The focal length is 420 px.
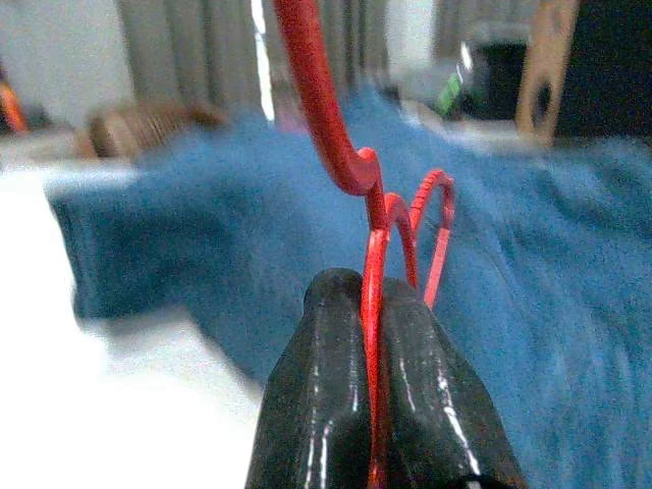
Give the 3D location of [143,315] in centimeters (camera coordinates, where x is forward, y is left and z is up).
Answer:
(26.3, 11.9, -4.6)

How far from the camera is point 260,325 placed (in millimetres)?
227

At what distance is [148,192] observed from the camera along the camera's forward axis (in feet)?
0.826

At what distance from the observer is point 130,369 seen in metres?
0.274

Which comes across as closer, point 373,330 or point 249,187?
point 373,330

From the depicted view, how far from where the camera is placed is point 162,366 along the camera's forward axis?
0.275 m

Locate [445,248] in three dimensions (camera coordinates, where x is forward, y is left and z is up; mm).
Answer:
(223, -63, -2)

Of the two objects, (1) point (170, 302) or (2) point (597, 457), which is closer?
(2) point (597, 457)

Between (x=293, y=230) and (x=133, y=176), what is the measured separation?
0.376 ft

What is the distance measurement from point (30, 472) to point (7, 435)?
36 mm

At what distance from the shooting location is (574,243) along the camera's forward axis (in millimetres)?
260

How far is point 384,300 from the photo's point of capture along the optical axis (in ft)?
0.265

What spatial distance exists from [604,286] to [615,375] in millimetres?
90

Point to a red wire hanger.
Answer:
(328, 121)

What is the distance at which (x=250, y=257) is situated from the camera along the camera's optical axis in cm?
24.0

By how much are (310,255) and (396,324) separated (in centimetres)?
15.0

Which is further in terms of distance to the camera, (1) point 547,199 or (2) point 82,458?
(1) point 547,199

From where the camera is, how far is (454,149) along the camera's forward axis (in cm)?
38.4
